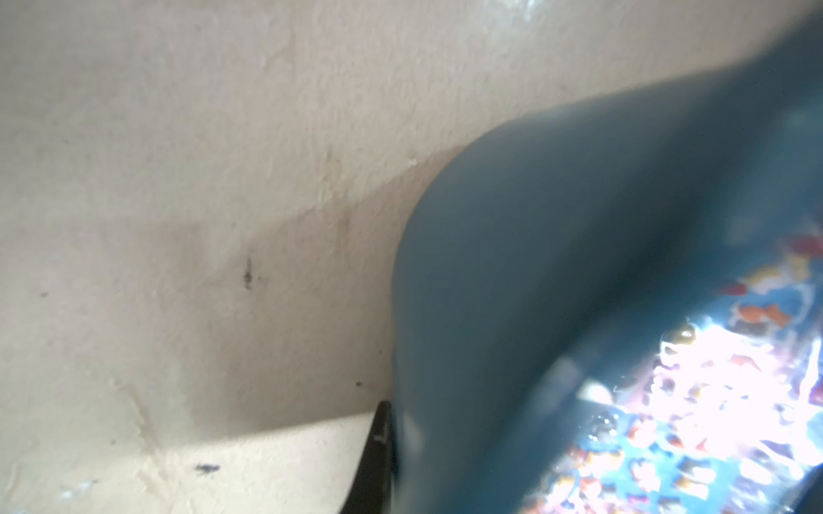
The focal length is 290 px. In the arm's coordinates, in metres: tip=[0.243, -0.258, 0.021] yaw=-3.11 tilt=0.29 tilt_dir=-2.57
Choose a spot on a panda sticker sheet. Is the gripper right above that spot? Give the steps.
Panda sticker sheet: pixel (718, 425)
Spot straight below the gripper: (392, 392)
Offset right in the picture ≈ 0.125 m
Offset up in the picture ≈ -0.021 m
Picture right, in the arm's axes = (cos(yaw), sin(yaw)) = (cos(-3.11), sin(-3.11)) = (-1.000, -0.032)
Picture up, in the arm's axes = (-sin(yaw), cos(yaw)) = (0.032, -1.000)
Move = offset right * picture right + offset up * picture up = 0.125 * (-1.000, -0.032) + (-0.021) * (0.032, -1.000) = (-0.126, 0.017) m
New position = tip + move = (0.243, -0.258) + (-0.126, 0.017) = (0.117, -0.241) m
Distance to move = sqrt((-0.126)^2 + 0.017^2) = 0.127 m
Lined up (within 0.02 m)? 0.127 >= 0.02, so no
